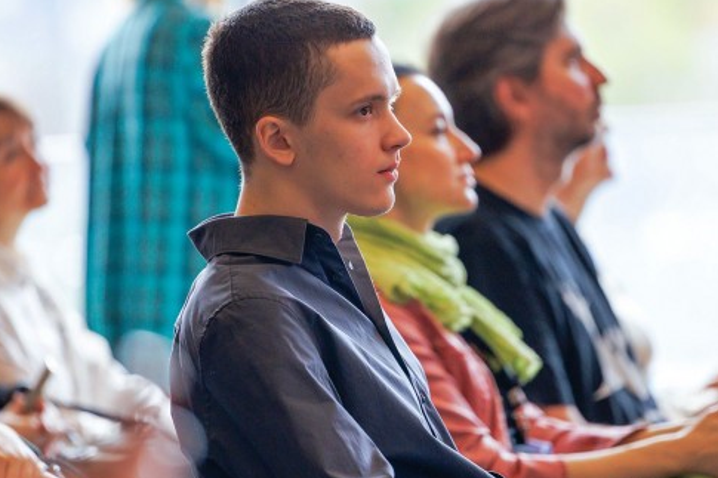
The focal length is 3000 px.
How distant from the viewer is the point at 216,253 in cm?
331

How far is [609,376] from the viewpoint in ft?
17.5

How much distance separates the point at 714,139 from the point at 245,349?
681cm

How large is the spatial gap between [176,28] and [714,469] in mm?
2661

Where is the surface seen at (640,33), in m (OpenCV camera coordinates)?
(0.94, -0.69, 9.99)

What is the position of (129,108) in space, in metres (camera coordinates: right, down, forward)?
(-0.52, -0.29, 6.76)

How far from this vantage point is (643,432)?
4.58m

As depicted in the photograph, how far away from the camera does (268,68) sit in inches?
131

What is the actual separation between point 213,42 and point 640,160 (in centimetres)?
644

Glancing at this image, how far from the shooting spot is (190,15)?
6605 millimetres

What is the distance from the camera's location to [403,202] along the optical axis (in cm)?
457

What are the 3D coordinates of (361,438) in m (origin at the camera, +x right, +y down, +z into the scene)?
(0.00, 0.21, 3.09)

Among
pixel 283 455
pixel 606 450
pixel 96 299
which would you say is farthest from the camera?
pixel 96 299

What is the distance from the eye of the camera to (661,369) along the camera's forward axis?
963 cm

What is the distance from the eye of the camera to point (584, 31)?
32.3 ft

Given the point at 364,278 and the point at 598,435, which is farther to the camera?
the point at 598,435

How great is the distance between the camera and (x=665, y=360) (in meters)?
9.81

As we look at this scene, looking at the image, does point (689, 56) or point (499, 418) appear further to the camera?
point (689, 56)

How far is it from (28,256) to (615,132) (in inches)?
164

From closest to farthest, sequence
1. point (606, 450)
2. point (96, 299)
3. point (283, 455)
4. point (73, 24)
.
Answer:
point (283, 455)
point (606, 450)
point (96, 299)
point (73, 24)

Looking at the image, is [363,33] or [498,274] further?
[498,274]

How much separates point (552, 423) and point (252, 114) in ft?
5.05

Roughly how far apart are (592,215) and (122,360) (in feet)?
11.2
